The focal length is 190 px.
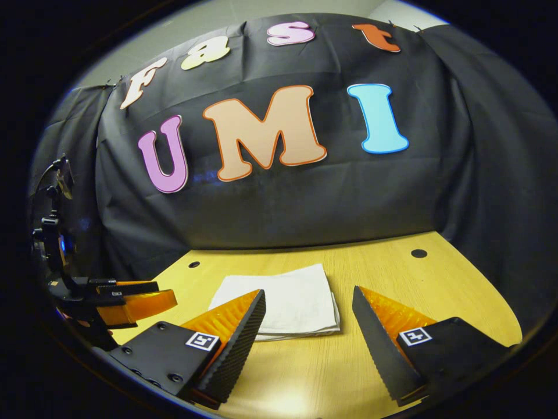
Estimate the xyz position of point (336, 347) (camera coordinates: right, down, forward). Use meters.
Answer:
(0.097, 0.295, 0.246)

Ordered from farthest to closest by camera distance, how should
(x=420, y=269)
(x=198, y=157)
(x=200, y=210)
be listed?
(x=200, y=210)
(x=198, y=157)
(x=420, y=269)

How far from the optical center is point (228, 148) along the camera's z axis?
55.7cm

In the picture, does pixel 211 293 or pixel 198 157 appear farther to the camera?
pixel 198 157

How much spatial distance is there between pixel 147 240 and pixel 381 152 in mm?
1025

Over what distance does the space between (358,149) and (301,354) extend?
62.2cm

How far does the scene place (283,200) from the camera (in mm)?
613

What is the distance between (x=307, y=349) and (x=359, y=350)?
9.9 centimetres

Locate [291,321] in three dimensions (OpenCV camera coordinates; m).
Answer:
(0.017, 0.252, 0.309)

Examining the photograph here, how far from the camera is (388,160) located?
0.498 meters

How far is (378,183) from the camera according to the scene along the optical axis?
528 millimetres

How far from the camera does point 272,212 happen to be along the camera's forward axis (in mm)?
636

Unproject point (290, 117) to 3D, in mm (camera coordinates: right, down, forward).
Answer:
(26, -318, 509)

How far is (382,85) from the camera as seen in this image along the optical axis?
0.425 m

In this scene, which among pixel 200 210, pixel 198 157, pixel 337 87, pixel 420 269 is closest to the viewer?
pixel 420 269

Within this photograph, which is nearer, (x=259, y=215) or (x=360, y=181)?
(x=360, y=181)

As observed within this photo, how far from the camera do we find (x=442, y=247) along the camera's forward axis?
42.9 cm

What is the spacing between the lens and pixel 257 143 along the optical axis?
0.546 meters

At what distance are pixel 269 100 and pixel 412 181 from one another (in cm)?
54.9

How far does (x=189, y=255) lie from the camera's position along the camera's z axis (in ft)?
2.505

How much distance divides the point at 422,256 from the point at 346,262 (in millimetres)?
251

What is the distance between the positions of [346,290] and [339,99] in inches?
25.08
